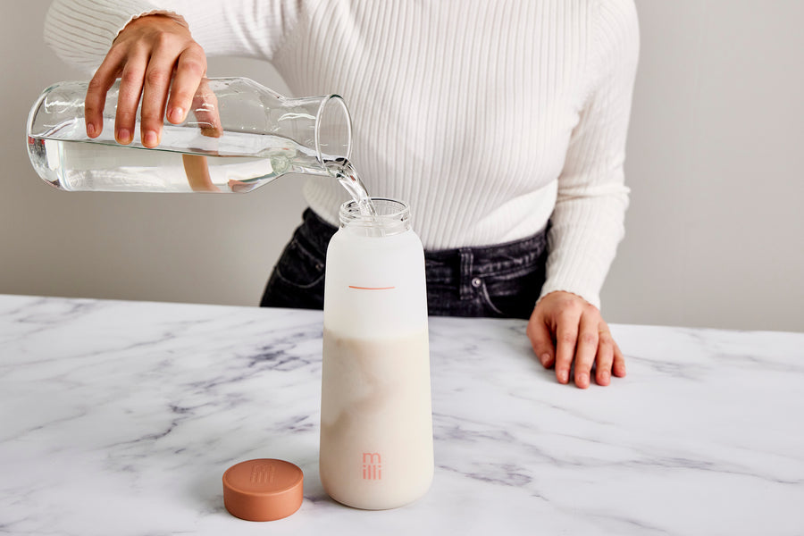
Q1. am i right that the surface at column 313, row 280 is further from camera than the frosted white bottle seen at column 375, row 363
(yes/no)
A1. Yes.

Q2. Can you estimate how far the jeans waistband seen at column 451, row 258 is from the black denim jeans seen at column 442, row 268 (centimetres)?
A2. Roughly 1.5 centimetres.

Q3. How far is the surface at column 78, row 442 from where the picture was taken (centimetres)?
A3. 96.5 centimetres.

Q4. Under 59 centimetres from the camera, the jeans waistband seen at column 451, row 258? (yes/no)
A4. No.

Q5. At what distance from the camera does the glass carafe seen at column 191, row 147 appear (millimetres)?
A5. I'd estimate 949 millimetres.

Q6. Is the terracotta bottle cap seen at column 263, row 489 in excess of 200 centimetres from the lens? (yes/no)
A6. No.

